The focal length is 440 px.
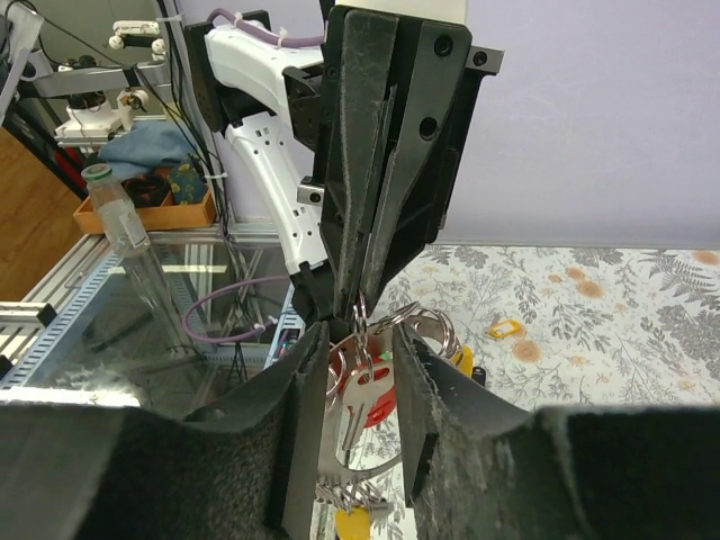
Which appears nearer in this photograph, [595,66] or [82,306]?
[595,66]

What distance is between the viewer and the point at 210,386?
599mm

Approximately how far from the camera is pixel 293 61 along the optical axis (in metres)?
0.359

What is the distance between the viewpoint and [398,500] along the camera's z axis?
18.71 inches

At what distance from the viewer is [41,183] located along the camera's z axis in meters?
2.021

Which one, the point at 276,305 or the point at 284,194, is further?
the point at 276,305

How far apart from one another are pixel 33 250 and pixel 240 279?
173.7 cm

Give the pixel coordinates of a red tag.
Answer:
[388, 397]

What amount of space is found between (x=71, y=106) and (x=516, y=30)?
1.199 m

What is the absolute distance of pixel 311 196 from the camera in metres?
0.236

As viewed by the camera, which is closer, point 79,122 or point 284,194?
point 284,194

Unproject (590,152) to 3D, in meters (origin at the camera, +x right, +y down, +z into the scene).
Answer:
(0.386, -0.209, 0.746)

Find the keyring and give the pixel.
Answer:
[424,326]

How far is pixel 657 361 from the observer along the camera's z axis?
0.595 m

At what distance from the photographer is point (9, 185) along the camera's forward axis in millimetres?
1877

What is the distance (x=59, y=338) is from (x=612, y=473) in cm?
81.6

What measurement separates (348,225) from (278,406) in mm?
100

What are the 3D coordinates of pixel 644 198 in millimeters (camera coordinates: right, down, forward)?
(509, -139, 792)

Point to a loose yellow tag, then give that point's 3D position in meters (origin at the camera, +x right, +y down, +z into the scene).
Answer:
[504, 329], at (0.206, 0.079, 0.647)

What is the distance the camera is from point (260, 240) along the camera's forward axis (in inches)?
34.09
